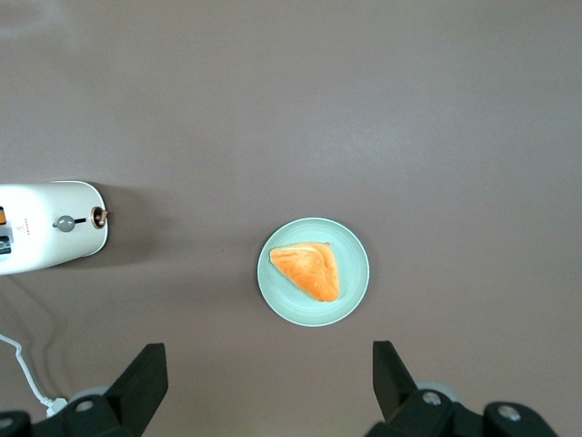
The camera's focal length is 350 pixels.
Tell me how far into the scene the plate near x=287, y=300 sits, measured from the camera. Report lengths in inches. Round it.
25 in
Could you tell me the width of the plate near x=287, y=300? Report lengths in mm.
201 mm
